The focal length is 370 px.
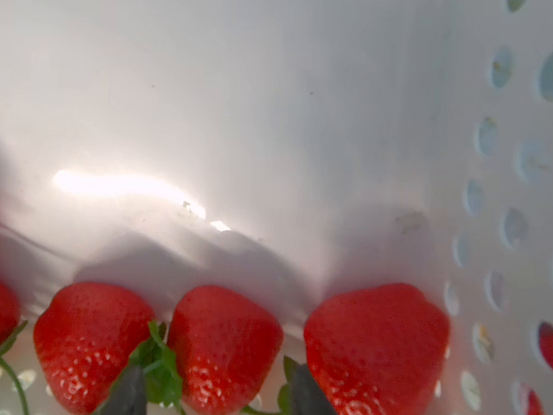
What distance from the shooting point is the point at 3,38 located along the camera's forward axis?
0.100 metres

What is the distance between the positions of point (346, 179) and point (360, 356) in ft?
0.167

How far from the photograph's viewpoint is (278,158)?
0.404 feet

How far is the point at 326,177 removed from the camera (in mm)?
127

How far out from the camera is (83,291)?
12.5 centimetres

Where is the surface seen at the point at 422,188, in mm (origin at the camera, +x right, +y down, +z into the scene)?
(46, -6, 131)

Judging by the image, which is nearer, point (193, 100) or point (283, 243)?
point (193, 100)

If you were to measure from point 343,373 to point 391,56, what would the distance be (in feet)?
0.291

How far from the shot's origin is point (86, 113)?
0.111m

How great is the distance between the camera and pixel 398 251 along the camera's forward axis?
0.140 meters

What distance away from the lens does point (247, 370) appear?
0.125m

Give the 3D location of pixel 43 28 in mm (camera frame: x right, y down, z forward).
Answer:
(-73, -53, 100)

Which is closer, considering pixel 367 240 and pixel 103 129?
pixel 103 129

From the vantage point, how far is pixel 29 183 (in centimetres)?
12.0

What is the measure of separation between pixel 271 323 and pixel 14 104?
0.382 feet

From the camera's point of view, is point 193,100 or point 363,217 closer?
point 193,100

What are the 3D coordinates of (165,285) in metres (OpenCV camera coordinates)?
(-0.044, 0.029, 0.141)

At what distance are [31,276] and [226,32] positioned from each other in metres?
0.119

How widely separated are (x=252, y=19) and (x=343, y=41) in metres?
0.027

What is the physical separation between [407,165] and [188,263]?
0.082 metres

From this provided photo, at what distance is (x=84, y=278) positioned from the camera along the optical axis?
0.452 ft
